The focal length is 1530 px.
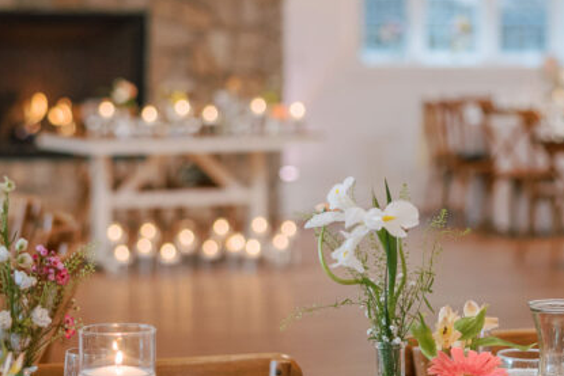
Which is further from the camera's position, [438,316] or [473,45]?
[473,45]

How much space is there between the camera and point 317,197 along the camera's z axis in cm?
1145

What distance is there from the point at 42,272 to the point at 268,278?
6.75 metres

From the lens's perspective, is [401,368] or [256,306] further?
[256,306]

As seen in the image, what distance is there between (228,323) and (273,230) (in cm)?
339

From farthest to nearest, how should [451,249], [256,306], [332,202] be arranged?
[451,249] > [256,306] > [332,202]

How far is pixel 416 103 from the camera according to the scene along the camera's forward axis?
1177 cm

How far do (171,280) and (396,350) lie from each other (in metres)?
6.60

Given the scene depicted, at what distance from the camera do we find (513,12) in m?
12.3

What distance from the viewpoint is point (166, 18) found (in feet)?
35.3

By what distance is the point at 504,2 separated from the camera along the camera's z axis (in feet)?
40.2

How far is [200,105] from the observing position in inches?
426

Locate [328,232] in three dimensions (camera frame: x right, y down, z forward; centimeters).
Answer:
(6, 6, 203)

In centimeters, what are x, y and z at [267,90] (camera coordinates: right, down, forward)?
(-11, -70, 1092)

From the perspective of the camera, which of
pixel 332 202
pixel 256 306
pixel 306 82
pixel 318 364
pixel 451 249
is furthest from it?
pixel 306 82

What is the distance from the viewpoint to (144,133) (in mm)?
8835

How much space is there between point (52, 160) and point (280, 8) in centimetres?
198

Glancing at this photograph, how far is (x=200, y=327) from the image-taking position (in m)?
6.90

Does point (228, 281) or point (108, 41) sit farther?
point (108, 41)

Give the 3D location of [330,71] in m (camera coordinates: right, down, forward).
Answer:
(0.37, -0.88, 11.55)

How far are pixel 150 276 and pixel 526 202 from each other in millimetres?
3734

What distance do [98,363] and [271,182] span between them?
8893mm

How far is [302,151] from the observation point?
11.4 meters
